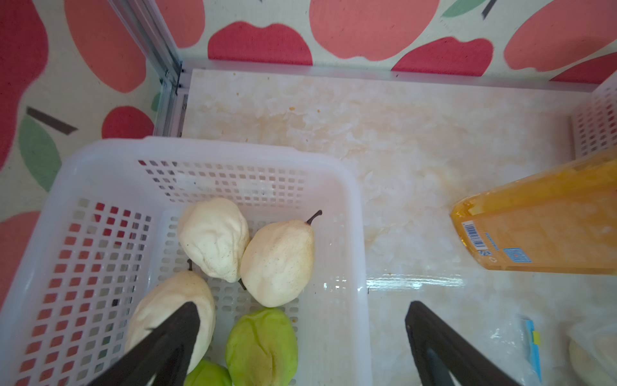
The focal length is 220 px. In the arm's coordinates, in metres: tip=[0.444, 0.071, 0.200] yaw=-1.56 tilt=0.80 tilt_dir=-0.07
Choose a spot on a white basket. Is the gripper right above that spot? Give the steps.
White basket: at (354, 234)
Going straight down, the gripper lands at: (294, 287)
Error right in the picture: about 0.051 m
Error up in the picture: about 0.042 m
Picture right, in the arm's axes = (cos(yaw), sin(yaw)) = (cos(-1.56), sin(-1.56)) = (0.011, -1.000)
Picture up, in the arm's axes = (-sin(yaw), cos(yaw)) = (1.000, 0.011)
Move = error right * picture right + error up * picture up = 0.051 * (0.011, -1.000) + 0.042 * (1.000, 0.011) = (0.043, -0.051) m
New position = tip + move = (0.444, 0.071) + (0.043, -0.051) = (0.487, 0.020) m
Length of the move = sqrt(0.043^2 + (-0.051)^2) = 0.067 m
Lined up (within 0.02 m)? 0.067 >= 0.02, so no
